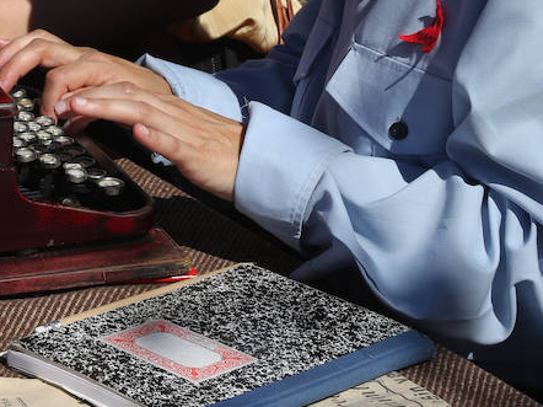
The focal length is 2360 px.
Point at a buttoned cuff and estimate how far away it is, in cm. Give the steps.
Pixel: (280, 172)
Edge pixels: (275, 237), (283, 114)
Span in pixels = √((283 − 275)² + (237 − 114)²) = 123 px
Actual span ≈ 6.8 cm
Depth = focal length × actual span ÷ span in pixels = 2360 × 6.8 ÷ 123 = 130.5 cm
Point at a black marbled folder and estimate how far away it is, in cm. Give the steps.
Pixel: (216, 354)
Edge pixels: (11, 364), (429, 341)
Span in pixels = √((429 − 11)² + (364 − 341)²) = 419 px
Actual span ≈ 20.7 cm
Depth = focal length × actual span ÷ span in pixels = 2360 × 20.7 ÷ 419 = 116.6 cm
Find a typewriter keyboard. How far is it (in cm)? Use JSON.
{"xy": [52, 155], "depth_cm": 131.3}
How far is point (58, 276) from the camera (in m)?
1.25
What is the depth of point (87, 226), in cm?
126.1
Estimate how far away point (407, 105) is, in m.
1.32
